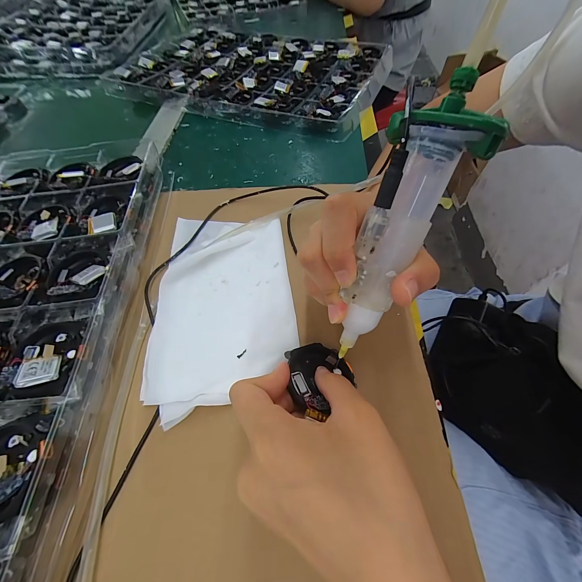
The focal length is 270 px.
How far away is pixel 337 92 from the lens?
0.419 metres

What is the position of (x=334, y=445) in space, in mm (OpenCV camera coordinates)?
(20, 71, 123)

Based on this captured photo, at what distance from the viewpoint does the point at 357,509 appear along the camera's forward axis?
0.352ft

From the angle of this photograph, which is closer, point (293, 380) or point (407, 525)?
point (407, 525)

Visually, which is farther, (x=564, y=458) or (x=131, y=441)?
(x=564, y=458)

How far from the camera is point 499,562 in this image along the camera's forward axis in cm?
23.3

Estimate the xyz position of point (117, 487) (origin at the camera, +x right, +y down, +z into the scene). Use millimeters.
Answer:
(-110, 125, 170)

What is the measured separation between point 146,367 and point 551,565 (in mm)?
375

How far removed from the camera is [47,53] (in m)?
0.517

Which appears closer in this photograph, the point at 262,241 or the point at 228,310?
the point at 228,310

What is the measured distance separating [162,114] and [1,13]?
59.1 centimetres

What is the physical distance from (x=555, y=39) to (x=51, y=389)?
0.418 metres

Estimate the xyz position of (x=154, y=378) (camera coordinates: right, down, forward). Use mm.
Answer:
(-103, 66, 202)

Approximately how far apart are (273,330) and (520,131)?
0.901 feet

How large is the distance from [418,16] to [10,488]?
4.207 feet

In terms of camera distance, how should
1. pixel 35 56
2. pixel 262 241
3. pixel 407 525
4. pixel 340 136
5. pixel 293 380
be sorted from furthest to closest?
pixel 35 56 → pixel 340 136 → pixel 262 241 → pixel 293 380 → pixel 407 525

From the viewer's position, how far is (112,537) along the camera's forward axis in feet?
0.520

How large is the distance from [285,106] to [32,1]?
31.45 inches

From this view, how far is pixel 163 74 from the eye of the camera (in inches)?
18.16

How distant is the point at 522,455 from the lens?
259mm

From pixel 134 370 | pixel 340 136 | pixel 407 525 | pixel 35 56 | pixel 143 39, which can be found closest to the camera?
pixel 407 525

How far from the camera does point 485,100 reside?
0.280 metres

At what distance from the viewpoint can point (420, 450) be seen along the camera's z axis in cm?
17.8
